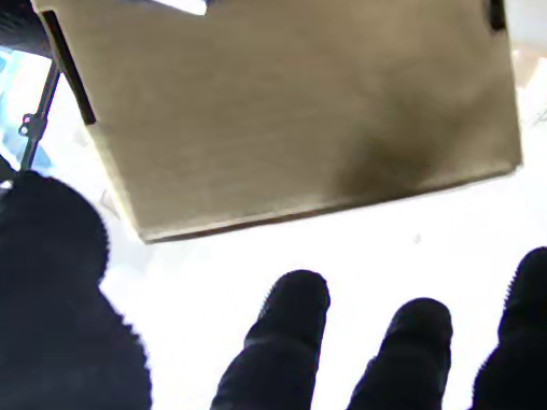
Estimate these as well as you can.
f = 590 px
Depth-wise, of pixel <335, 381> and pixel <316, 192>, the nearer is pixel <316, 192>.
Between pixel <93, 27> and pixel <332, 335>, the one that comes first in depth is pixel <93, 27>.
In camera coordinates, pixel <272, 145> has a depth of 15 cm.
